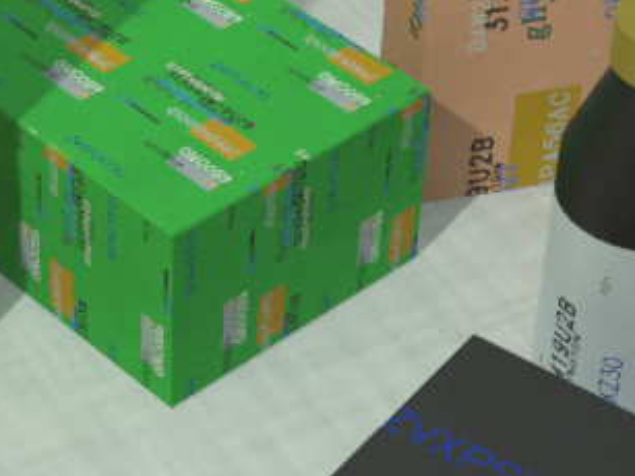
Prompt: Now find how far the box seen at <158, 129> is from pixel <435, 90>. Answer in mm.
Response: 98 mm.

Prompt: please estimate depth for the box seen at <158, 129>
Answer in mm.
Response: 668 mm.

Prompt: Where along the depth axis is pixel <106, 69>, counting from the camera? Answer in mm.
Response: 689 mm.

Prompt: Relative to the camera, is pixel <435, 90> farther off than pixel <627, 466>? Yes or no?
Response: Yes.

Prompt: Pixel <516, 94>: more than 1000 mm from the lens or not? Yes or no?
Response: No.

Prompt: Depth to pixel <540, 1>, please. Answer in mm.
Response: 712 mm.

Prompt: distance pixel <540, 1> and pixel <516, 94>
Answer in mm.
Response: 35 mm.

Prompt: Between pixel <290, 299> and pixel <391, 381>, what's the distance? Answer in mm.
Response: 38 mm.

